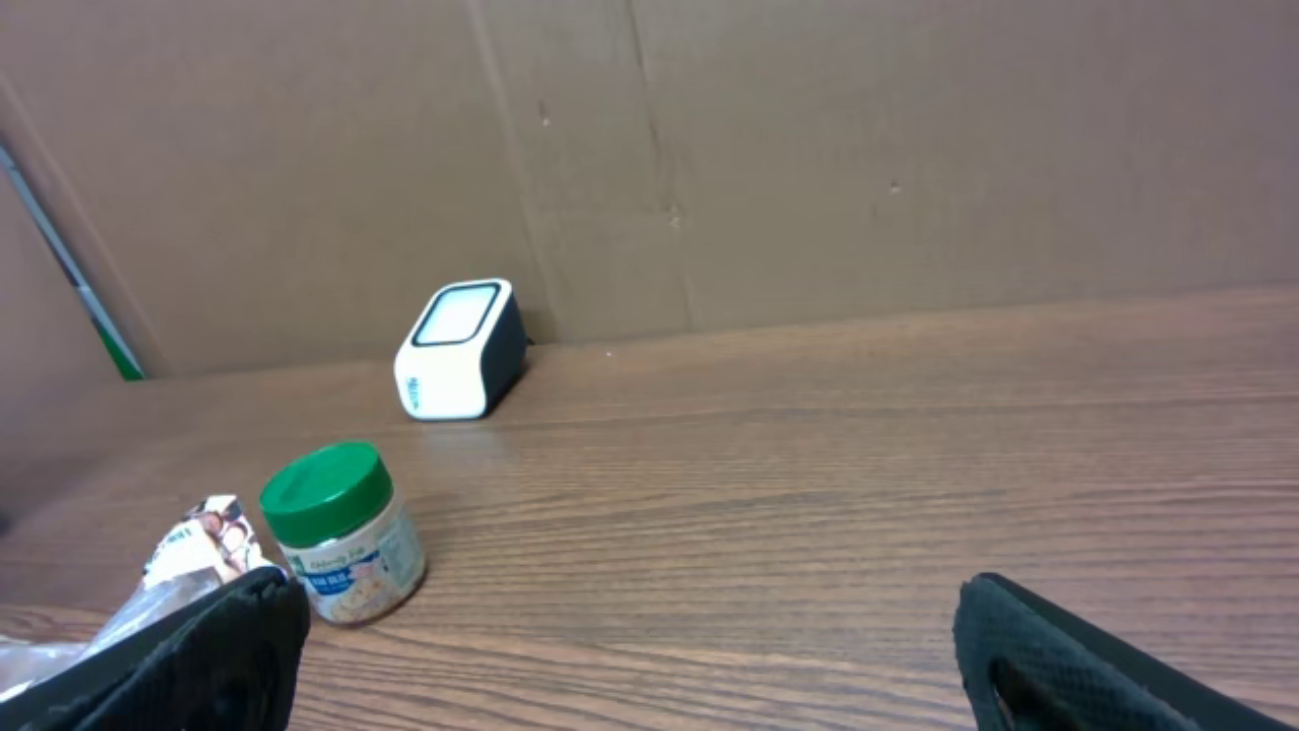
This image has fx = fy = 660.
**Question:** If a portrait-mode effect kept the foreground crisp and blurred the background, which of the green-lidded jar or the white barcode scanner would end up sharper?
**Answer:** The green-lidded jar.

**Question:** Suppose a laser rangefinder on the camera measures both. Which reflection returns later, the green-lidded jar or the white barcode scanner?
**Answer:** The white barcode scanner.

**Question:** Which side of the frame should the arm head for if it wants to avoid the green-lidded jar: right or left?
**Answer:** Right.

